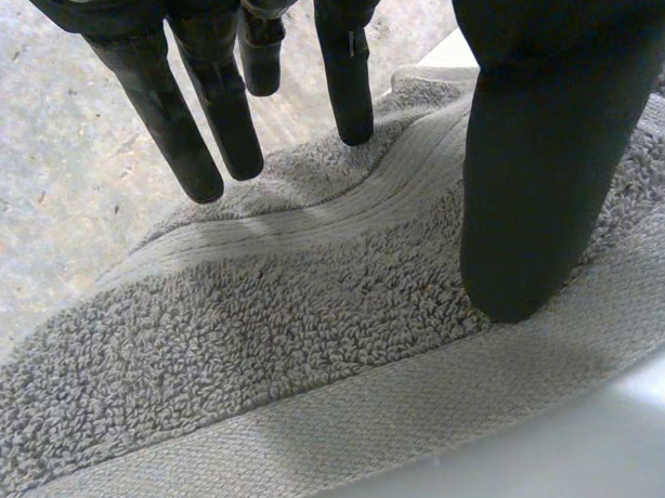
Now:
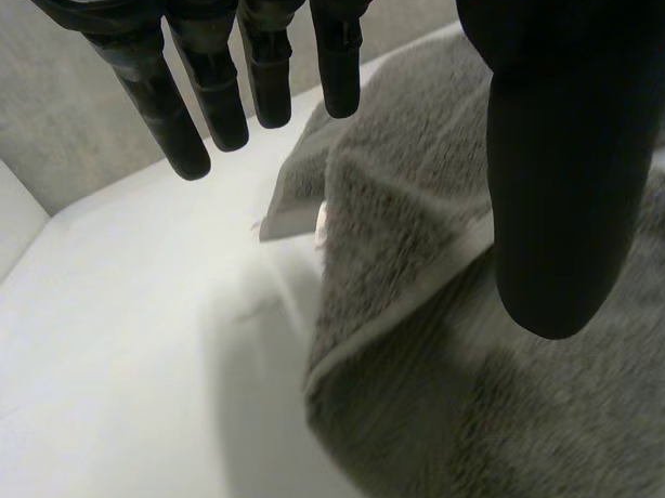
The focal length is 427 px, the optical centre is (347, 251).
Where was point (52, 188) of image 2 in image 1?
out of view
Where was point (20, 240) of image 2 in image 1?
out of view
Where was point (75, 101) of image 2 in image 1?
out of view
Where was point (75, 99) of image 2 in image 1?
out of view
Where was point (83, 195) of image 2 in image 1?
out of view
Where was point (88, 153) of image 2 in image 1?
out of view
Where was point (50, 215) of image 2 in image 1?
out of view
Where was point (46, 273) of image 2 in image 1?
out of view
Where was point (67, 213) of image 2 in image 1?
out of view
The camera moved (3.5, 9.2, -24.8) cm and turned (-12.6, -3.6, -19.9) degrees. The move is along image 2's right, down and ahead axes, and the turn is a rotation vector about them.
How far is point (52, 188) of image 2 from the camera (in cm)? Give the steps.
Same point in image 1: out of view, so can't triangulate
Depth by eye ≈ 67.1 cm
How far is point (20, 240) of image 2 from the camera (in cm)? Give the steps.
Same point in image 1: out of view, so can't triangulate
Depth by eye ≈ 55.0 cm
